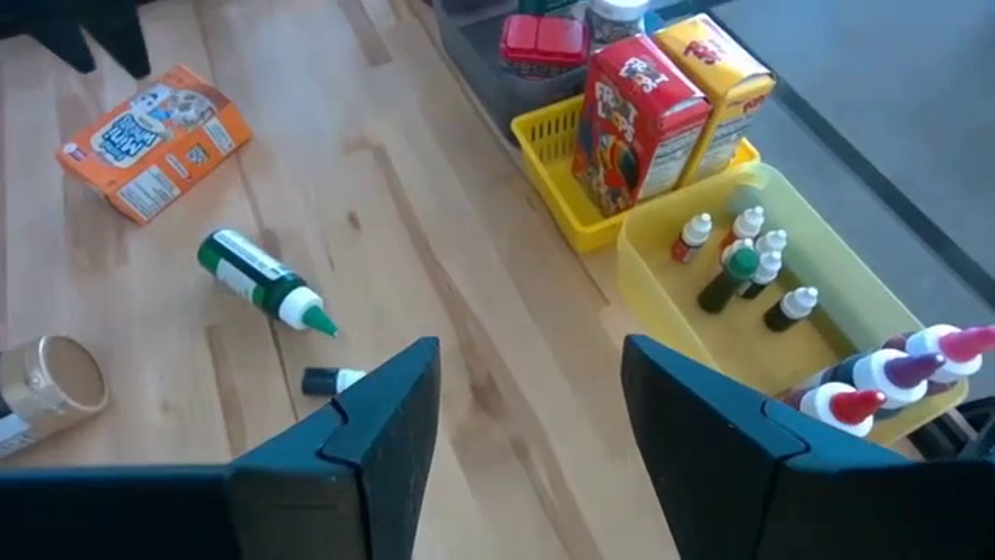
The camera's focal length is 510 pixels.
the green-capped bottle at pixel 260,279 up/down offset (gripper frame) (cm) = down: 7
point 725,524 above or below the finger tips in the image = below
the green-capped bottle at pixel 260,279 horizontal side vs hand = left
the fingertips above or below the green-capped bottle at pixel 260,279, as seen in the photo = below
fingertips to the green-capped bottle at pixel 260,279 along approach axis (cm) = 22
